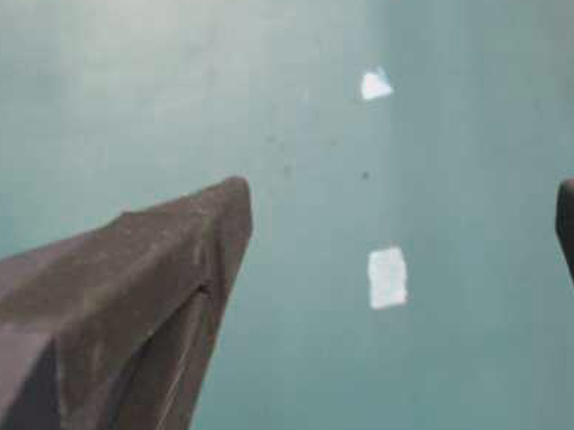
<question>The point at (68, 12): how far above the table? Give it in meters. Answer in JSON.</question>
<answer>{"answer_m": 0.000}</answer>
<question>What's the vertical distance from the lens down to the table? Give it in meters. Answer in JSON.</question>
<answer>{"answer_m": 0.232}</answer>
